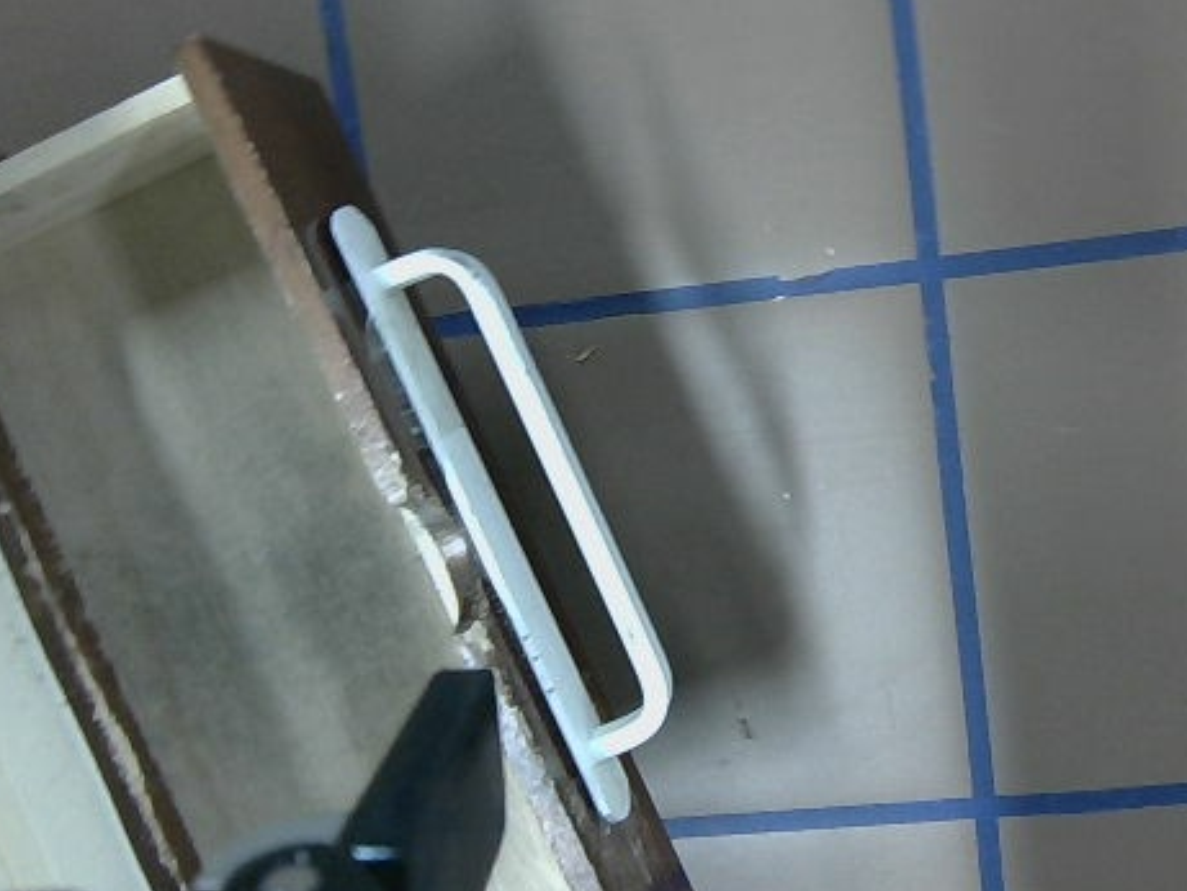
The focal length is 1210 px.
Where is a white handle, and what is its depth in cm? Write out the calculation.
Location: (382, 276)
Opposite edges: (413, 253), (635, 746)
Span in pixels = √((635 − 413)² + (746 − 253)²) = 541 px
Real span ≈ 16.2 cm
Depth = focal length × real span ÷ span in pixels = 1210 × 16.2 ÷ 541 = 36.2 cm
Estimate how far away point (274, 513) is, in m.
0.457
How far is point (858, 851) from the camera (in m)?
0.530
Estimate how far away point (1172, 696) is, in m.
0.509
